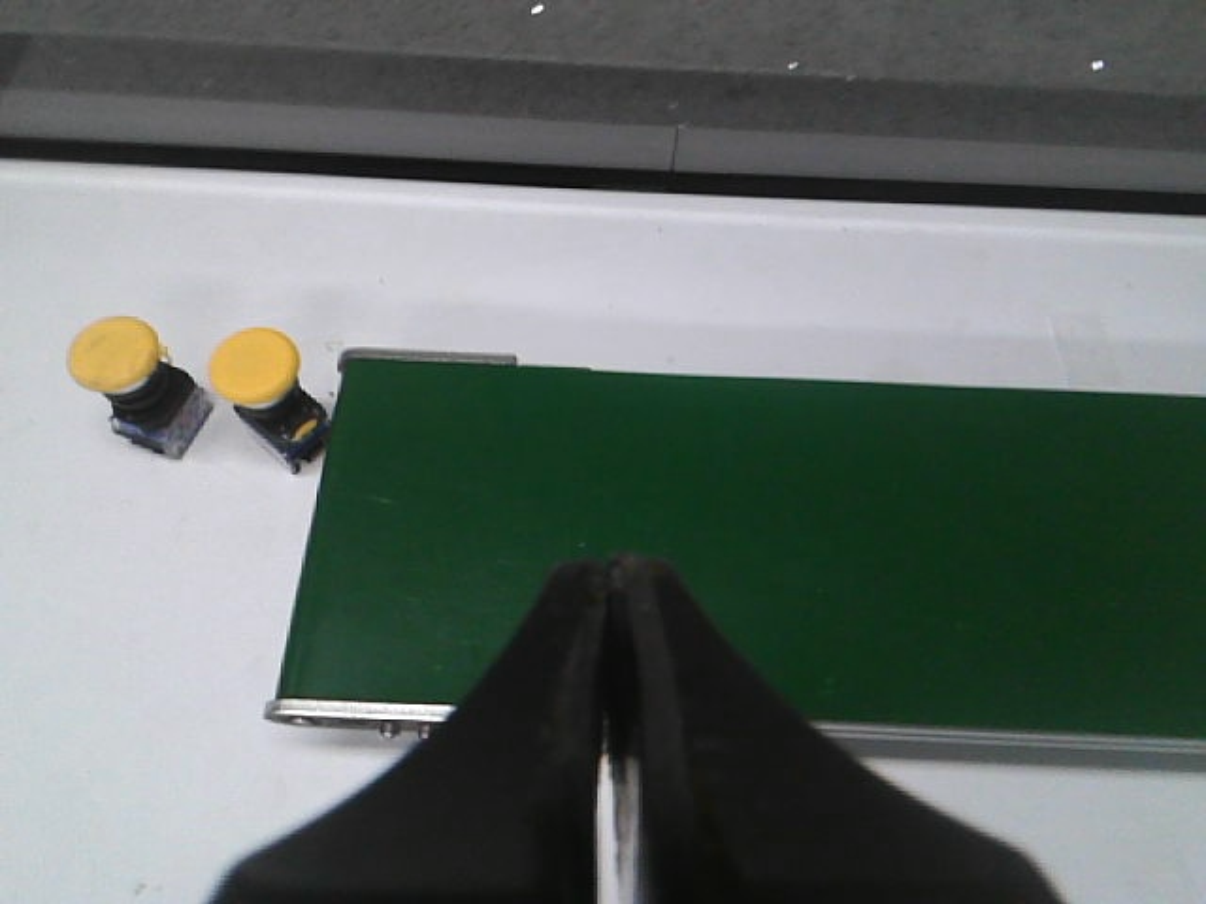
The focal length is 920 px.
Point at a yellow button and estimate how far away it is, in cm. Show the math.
Pixel: (253, 366)
Endpoints: (210, 367), (298, 367)
Apparent size = 298 - 210 = 88 px
Real size ≈ 3.7 cm
Depth = focal length · real size / apparent size = 920 · 3.7 / 88 = 38.7 cm
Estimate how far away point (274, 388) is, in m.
0.396
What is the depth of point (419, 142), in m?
0.530
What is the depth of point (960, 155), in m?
0.523
